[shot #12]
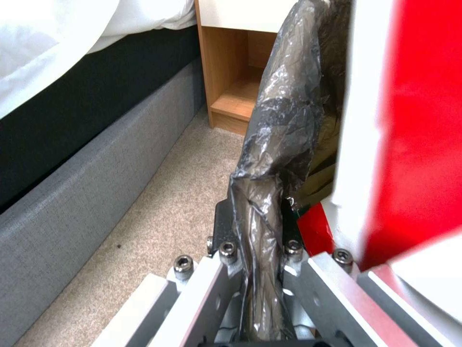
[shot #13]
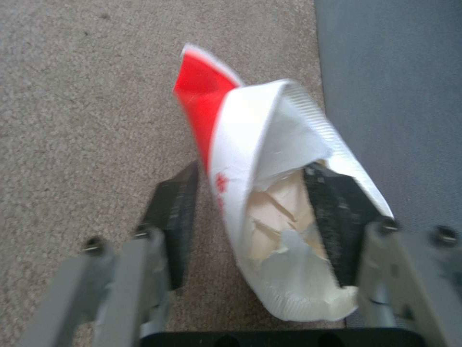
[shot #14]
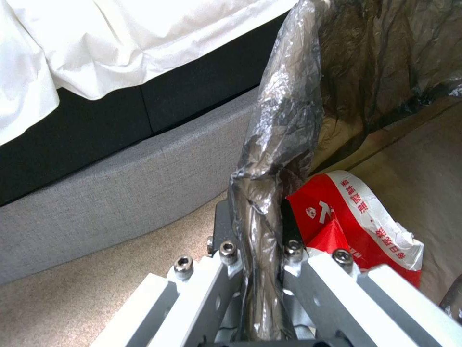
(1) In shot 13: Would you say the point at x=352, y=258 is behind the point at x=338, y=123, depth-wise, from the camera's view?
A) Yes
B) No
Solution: B
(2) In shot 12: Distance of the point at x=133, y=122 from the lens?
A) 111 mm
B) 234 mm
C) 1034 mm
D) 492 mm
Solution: D
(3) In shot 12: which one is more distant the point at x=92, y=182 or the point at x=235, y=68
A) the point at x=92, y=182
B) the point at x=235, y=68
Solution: B
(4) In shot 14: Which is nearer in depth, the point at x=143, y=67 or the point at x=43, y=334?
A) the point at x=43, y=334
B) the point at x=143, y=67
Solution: B
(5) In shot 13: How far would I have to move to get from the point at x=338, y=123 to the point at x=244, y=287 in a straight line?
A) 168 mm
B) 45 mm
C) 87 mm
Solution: A
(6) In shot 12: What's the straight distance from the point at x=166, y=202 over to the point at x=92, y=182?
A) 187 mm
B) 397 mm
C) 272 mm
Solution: A
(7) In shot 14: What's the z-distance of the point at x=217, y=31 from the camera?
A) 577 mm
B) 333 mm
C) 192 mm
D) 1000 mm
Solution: B
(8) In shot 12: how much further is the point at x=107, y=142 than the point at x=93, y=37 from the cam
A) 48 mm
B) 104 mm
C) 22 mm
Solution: B
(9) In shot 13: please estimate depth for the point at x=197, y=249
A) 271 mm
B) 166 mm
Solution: B
